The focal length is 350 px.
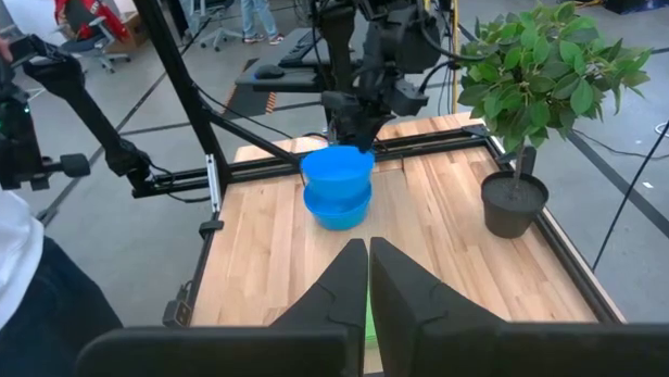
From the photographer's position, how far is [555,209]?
1810 millimetres

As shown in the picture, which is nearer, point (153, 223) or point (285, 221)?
point (285, 221)

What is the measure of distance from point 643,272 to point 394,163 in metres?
1.364

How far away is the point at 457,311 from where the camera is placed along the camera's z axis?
0.207 feet

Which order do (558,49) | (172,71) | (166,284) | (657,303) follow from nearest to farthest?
(558,49) < (172,71) < (657,303) < (166,284)

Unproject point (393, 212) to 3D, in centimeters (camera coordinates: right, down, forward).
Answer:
(10.4, 4.2, 62.2)

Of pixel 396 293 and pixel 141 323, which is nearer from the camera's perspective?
pixel 396 293

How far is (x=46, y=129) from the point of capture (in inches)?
136.46

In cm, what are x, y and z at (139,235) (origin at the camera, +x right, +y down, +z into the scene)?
(-118.2, 28.4, 212.6)

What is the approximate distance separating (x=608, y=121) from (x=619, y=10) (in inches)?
81.46

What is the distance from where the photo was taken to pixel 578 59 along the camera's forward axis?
1.412ft

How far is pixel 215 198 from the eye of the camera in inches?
36.25

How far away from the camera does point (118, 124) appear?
3231 mm

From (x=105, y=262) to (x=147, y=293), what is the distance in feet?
1.415

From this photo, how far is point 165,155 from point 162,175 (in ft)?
6.186

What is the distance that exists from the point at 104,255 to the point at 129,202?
46.2 cm

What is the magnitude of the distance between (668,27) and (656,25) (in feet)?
0.312

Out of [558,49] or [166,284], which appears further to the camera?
[166,284]

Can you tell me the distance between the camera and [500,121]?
49.9 cm

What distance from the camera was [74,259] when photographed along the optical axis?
2.052m

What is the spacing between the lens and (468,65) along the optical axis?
0.504m

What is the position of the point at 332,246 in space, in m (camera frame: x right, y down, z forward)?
(-0.003, 0.096, 0.587)

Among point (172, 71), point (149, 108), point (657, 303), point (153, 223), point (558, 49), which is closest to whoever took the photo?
point (558, 49)
